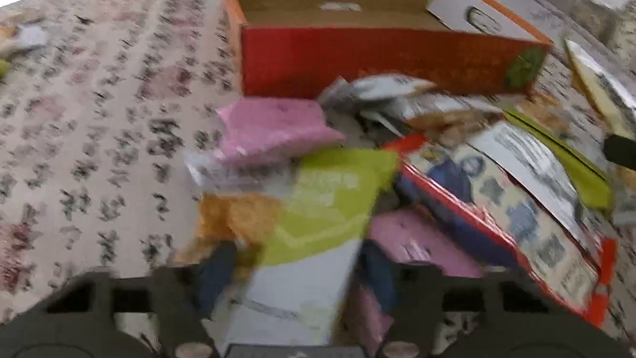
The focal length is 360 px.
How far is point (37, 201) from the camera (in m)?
0.185
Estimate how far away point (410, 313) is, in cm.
7.2
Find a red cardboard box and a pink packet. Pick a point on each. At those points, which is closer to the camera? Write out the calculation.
Red cardboard box: at (280, 46), depth ≈ 23.0 cm
Pink packet: at (290, 134), depth ≈ 19.0 cm
Compare the depths: 19.0 < 23.0
Closer: pink packet
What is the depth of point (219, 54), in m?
0.331
